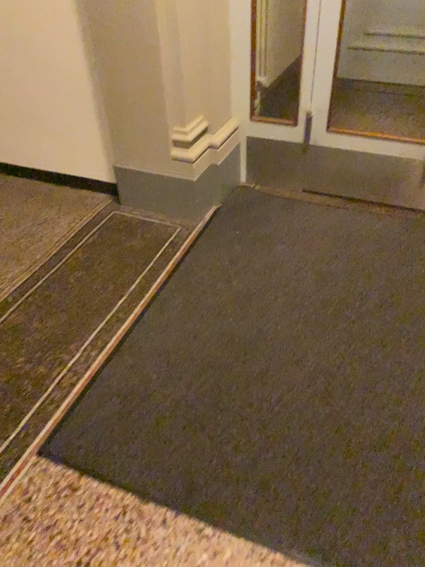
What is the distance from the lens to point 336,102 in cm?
429

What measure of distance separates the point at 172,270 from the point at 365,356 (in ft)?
3.38

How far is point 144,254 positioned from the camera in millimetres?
2539

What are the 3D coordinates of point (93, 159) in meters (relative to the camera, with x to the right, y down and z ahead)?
(-0.73, -0.72, 2.88)

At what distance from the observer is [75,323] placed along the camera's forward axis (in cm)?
216

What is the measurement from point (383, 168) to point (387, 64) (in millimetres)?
2277

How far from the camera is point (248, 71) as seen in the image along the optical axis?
2697 mm

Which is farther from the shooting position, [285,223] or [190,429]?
[285,223]

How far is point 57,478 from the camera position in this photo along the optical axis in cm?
159

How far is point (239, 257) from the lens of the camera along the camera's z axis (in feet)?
8.18

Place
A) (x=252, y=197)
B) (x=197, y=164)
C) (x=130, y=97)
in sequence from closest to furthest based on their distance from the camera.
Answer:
(x=130, y=97) → (x=197, y=164) → (x=252, y=197)

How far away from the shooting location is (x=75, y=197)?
304cm

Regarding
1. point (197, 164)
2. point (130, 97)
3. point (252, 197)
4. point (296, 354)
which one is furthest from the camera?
point (252, 197)

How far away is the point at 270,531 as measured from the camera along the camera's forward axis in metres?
1.45

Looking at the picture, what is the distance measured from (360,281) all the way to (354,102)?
2.63m

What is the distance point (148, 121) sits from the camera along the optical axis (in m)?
2.46

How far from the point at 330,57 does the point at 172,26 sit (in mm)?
842

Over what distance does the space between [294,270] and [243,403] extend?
0.85m

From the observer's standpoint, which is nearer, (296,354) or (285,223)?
(296,354)

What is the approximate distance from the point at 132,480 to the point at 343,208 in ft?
6.49

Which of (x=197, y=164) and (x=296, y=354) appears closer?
(x=296, y=354)

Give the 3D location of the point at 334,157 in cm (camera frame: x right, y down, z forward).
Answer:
(73, -72, 282)

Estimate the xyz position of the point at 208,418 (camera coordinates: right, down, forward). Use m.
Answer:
(-0.01, 0.52, 1.75)
